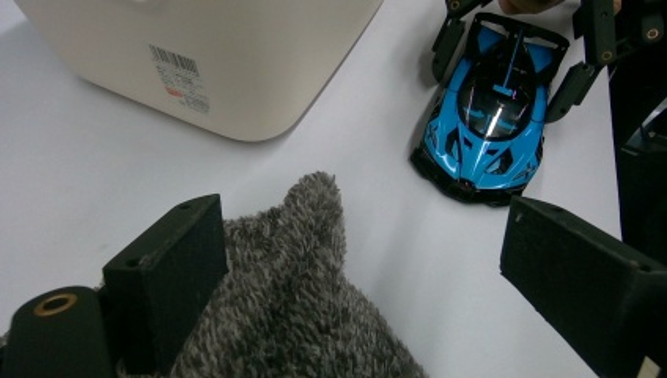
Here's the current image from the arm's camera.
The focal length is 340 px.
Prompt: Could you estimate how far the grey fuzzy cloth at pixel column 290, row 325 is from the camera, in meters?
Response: Roughly 0.113 m.

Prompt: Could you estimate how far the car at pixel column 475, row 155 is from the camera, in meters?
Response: Roughly 0.192 m.

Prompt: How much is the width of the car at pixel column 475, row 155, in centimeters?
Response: About 6.1 cm across.

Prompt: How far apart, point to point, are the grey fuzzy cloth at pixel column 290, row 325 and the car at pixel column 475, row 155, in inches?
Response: It's about 5.5 in.

